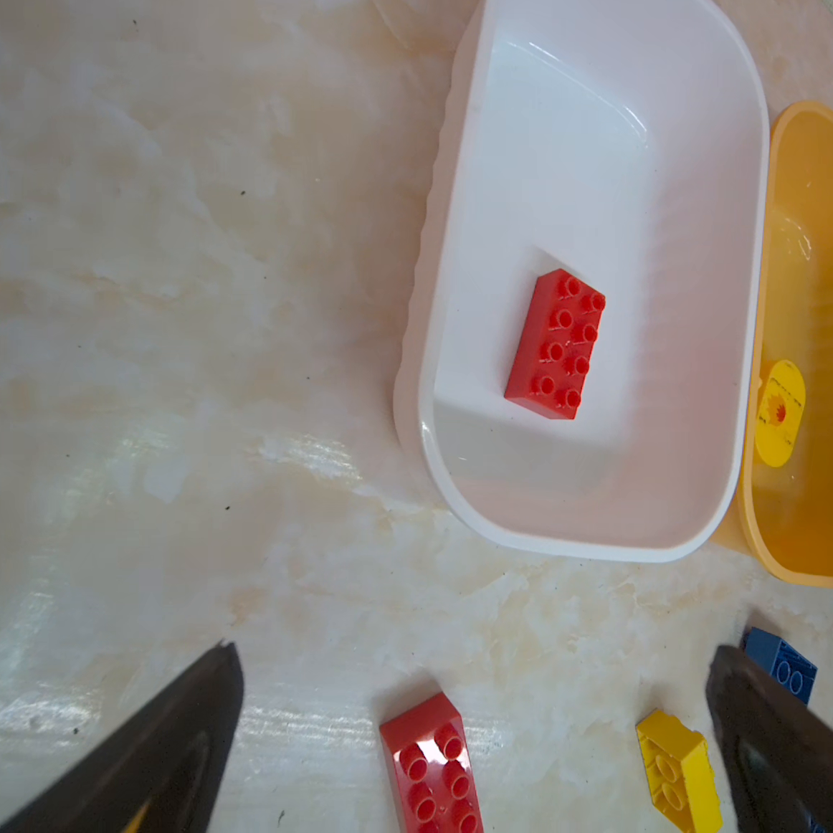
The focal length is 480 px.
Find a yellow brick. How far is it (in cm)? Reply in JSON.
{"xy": [672, 748], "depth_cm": 25.8}
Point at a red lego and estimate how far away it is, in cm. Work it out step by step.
Pixel: (566, 302)
Edge pixels: (538, 413), (576, 278)
Span in pixels = √((576 − 538)² + (413 − 278)²) = 140 px
Physical span ≈ 6.6 cm
Depth = focal length × physical span ÷ span in pixels = 480 × 6.6 ÷ 140 = 22.6 cm
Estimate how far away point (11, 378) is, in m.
0.160
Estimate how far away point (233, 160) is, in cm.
19.3
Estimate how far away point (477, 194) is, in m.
0.240
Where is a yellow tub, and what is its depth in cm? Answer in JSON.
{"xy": [824, 508], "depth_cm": 32.9}
